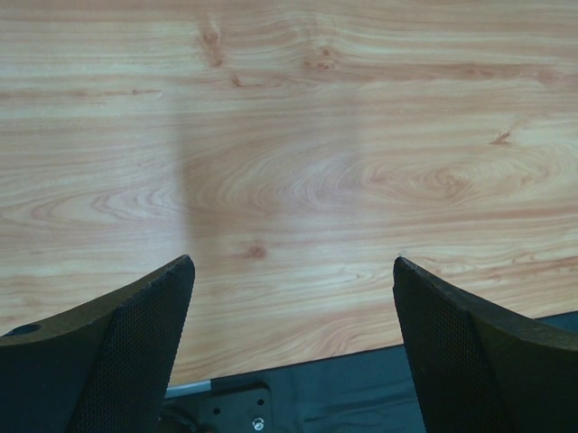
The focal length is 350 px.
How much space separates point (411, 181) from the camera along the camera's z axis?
0.329m

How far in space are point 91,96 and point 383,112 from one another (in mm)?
234

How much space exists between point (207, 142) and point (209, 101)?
0.032m

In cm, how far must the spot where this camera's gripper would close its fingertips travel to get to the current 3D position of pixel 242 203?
15.7

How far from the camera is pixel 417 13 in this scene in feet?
0.984

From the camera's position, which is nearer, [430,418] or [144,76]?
[430,418]

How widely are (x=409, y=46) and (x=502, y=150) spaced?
0.140 m

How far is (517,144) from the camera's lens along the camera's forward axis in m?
0.348

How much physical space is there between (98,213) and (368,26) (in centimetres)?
26.6

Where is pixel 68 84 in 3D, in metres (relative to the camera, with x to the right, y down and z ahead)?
(-0.164, -0.097, 0.251)

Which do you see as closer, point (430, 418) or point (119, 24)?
point (430, 418)

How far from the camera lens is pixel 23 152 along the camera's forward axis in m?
0.253

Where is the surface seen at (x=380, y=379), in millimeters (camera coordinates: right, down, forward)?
(88, 165, 361)

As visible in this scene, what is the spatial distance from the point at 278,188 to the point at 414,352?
0.663ft

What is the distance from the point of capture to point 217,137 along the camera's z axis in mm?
282

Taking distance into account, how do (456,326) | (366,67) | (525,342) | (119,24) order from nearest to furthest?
1. (525,342)
2. (456,326)
3. (119,24)
4. (366,67)

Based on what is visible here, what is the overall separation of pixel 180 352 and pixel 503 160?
35.8cm

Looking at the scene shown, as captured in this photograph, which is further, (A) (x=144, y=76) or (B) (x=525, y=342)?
(A) (x=144, y=76)

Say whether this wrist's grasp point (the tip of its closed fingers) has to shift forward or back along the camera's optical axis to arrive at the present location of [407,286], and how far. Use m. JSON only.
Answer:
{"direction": "back", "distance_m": 0.020}

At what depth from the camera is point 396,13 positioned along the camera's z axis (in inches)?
11.64

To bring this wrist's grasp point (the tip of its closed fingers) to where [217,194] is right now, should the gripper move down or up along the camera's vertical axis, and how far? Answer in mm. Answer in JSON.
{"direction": "up", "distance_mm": 41}

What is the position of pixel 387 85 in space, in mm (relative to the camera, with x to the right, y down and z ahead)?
(81, -117, 306)

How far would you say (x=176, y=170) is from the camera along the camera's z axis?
28.0 cm

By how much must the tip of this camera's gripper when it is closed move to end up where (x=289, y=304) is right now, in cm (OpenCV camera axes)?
(-0.4, 5.8, 17.5)

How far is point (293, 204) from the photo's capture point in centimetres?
30.7

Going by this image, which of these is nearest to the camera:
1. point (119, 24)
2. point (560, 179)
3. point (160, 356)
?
point (160, 356)

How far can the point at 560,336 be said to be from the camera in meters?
0.070
